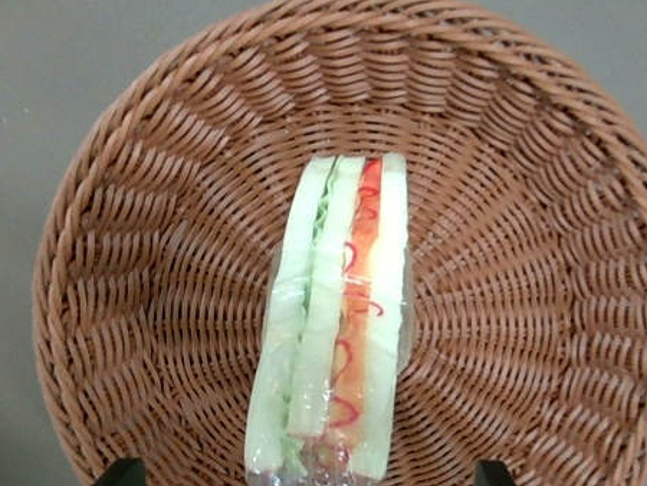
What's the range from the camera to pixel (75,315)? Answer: Somewhere near 25.7 centimetres.
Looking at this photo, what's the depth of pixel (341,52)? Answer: It's about 25.1 centimetres away.
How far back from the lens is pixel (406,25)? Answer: Around 23.3 centimetres.
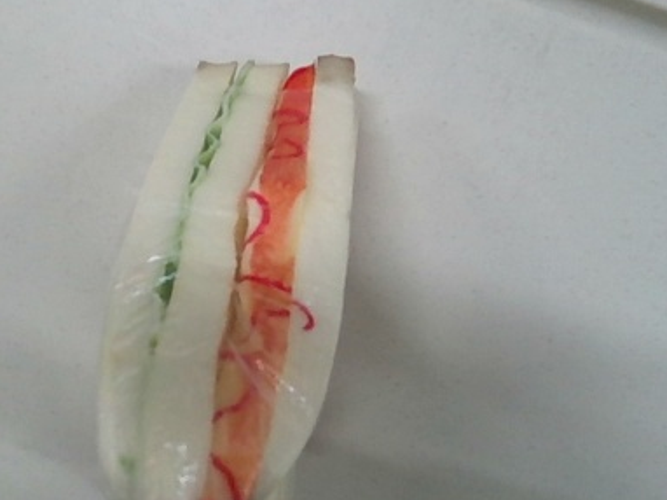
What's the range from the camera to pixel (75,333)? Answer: Somewhere near 23.1 centimetres.
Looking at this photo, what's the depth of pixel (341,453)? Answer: It's about 23.8 centimetres away.
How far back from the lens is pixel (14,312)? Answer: Around 23.0 centimetres.
